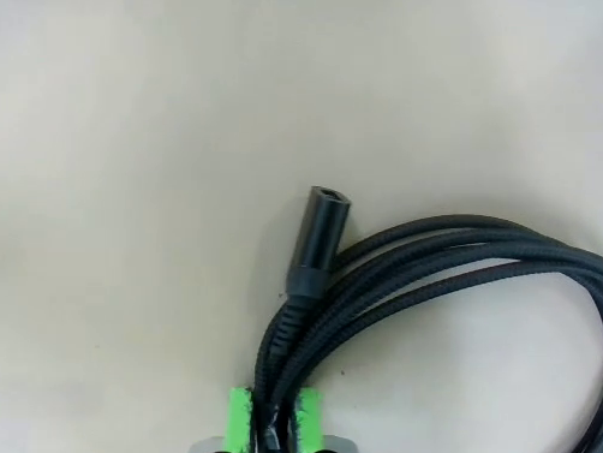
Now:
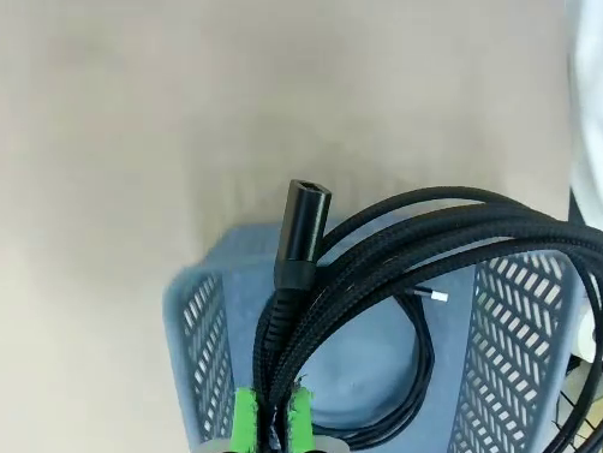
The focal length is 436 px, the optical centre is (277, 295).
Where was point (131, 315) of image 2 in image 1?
out of view
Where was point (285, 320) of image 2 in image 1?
moved
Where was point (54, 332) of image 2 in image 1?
out of view
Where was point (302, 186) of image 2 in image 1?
moved
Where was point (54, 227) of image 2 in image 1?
out of view
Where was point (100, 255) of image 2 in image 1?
out of view
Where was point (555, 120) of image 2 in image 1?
out of view
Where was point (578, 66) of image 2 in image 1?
out of view
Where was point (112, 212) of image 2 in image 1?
out of view
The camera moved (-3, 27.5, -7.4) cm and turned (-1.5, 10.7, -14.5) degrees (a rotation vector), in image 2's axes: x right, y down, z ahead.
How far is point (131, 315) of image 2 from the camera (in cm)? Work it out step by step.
Match in image 1: out of view, so can't triangulate
Depth ≈ 33.9 cm
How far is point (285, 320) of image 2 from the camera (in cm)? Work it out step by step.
Match in image 1: it moved, so can't triangulate
Depth ≈ 13.9 cm
